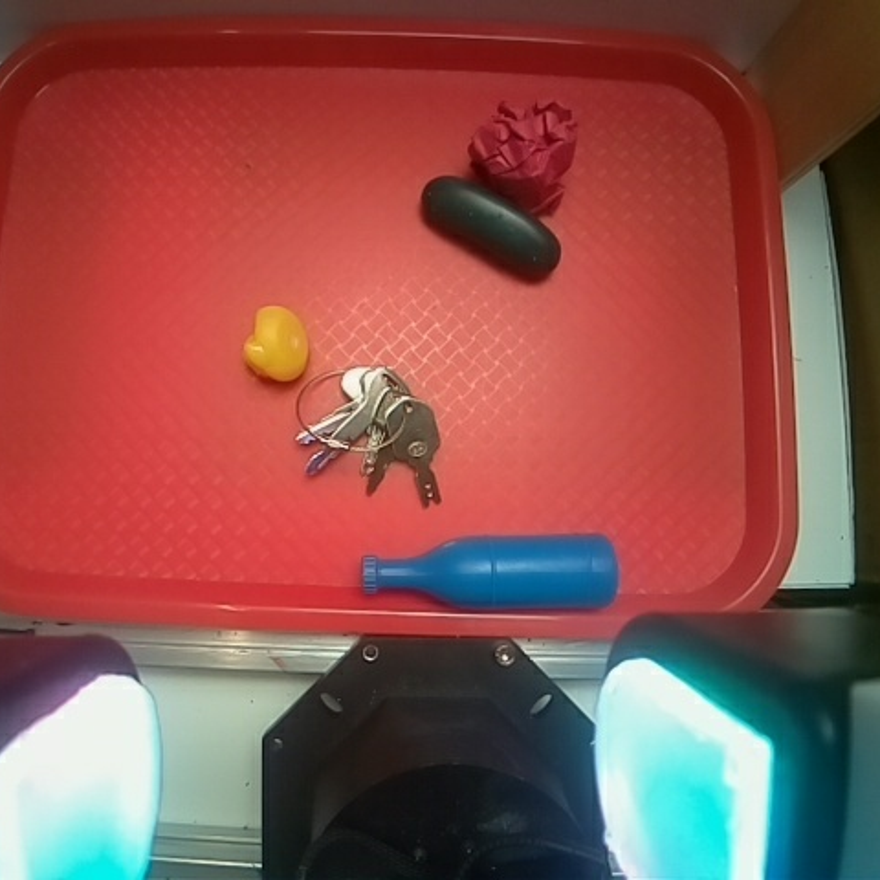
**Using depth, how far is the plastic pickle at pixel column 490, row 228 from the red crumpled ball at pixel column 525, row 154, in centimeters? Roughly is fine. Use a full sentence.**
Measured in 3D, the distance from the plastic pickle at pixel column 490, row 228 to the red crumpled ball at pixel column 525, row 154 is 4 centimeters.

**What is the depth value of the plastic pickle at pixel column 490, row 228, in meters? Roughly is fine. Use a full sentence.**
The depth of the plastic pickle at pixel column 490, row 228 is 0.28 meters.

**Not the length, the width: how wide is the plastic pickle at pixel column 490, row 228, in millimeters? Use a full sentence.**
Measured across, the plastic pickle at pixel column 490, row 228 comes to 26 millimeters.

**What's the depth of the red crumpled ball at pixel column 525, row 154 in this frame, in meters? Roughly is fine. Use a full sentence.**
The distance between the lens and the red crumpled ball at pixel column 525, row 154 is 0.28 meters.

